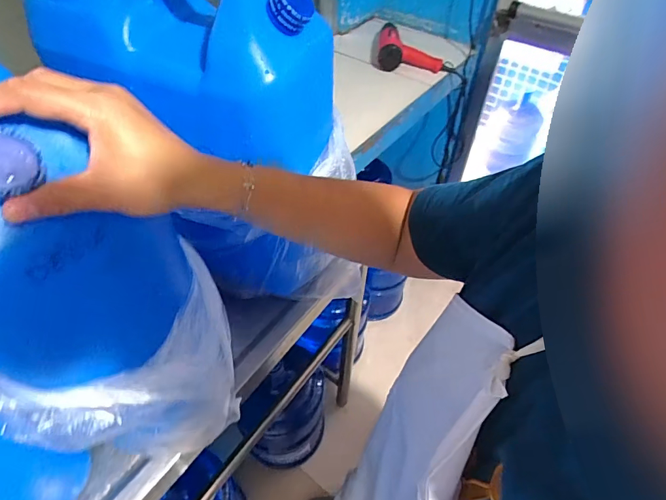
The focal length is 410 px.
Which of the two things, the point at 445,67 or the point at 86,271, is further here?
the point at 445,67

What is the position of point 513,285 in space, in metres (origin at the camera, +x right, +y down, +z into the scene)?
(0.115, 0.022, 0.264)

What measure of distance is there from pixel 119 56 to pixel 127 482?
47.5 cm

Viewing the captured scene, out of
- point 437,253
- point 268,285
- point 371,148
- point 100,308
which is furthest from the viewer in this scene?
point 371,148

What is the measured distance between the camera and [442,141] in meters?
1.54

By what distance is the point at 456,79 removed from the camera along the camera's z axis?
4.183 ft

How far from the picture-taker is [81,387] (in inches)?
13.28

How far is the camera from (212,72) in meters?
0.39

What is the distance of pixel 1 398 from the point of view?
32.0cm

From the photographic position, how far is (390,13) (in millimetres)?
1407

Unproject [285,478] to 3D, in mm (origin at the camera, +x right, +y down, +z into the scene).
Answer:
(-147, 708, 1279)

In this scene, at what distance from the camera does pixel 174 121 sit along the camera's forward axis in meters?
0.42

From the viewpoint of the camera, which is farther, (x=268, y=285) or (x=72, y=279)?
(x=268, y=285)

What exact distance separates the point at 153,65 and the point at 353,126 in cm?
91.6

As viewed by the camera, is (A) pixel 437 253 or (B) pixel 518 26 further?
(B) pixel 518 26

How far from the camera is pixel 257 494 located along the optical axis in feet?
4.04

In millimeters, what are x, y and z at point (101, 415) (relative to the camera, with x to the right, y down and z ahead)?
(-187, 134, 333)

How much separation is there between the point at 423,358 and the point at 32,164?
0.29m

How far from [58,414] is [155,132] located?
0.764ft

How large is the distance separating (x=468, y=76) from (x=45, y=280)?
55.18 inches

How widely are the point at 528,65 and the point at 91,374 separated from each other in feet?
7.82

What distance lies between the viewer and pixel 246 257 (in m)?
0.56

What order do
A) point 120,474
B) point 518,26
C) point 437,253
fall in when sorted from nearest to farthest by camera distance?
point 437,253 < point 120,474 < point 518,26
